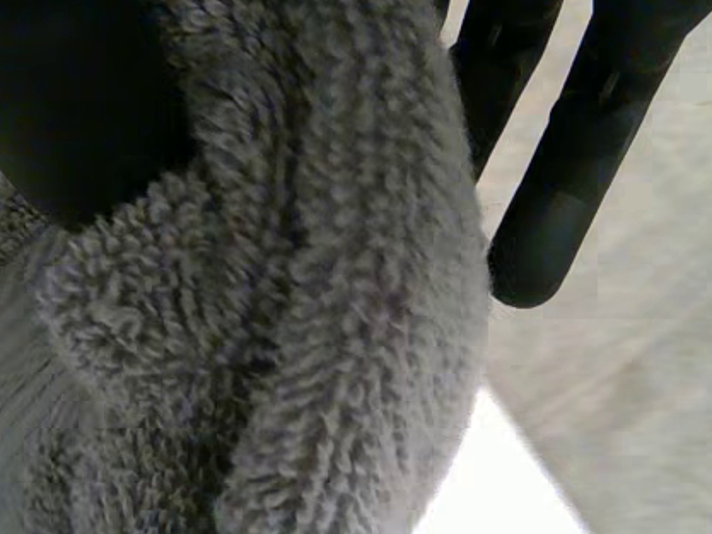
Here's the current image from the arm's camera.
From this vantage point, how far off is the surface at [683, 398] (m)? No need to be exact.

0.57 m

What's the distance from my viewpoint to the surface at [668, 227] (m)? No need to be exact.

0.61 m

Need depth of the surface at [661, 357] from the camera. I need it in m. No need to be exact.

0.58 m

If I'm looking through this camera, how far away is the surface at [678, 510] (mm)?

543 mm

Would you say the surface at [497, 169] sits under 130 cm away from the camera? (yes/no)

yes

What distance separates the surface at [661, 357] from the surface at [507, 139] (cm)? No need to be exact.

27 cm

